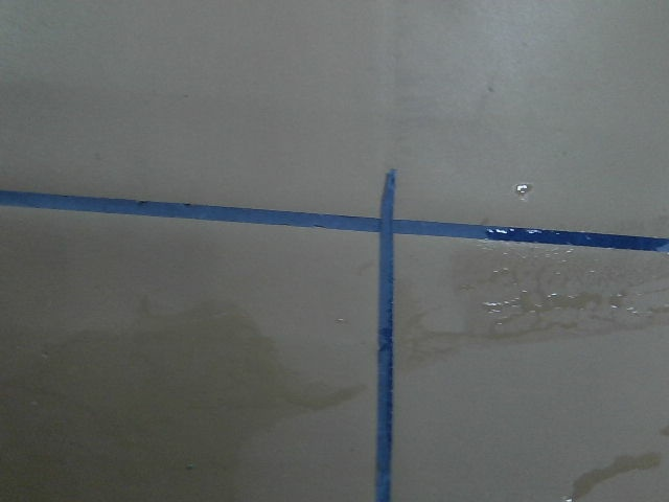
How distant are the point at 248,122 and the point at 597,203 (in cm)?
26.1

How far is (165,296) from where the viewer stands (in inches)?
12.29

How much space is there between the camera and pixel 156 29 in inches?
13.46

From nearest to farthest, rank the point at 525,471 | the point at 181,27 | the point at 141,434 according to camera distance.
the point at 141,434 → the point at 525,471 → the point at 181,27

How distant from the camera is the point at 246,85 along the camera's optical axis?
0.343 meters

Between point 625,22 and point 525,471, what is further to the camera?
point 625,22

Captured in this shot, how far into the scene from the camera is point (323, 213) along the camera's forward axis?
33.4 cm

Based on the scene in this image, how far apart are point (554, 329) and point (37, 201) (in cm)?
35.7

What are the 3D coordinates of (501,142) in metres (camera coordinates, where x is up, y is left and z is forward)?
(0.082, -0.122, 0.358)

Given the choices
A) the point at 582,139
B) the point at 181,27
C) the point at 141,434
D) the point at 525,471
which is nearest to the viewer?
the point at 141,434

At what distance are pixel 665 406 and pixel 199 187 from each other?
35.7cm

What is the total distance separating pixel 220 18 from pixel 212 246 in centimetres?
16.6

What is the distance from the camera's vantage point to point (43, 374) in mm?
296

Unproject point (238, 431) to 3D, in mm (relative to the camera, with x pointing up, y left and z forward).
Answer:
(-111, 60, 304)

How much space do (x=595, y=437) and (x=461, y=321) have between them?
0.120 metres

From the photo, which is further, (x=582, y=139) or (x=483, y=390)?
(x=582, y=139)

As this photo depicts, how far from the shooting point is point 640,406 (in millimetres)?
337

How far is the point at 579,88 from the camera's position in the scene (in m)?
0.374

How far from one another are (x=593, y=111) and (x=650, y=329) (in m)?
0.168

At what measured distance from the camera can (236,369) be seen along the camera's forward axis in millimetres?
310

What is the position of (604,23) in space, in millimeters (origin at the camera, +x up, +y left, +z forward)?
(184, -216, 387)

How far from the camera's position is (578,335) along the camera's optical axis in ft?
1.117
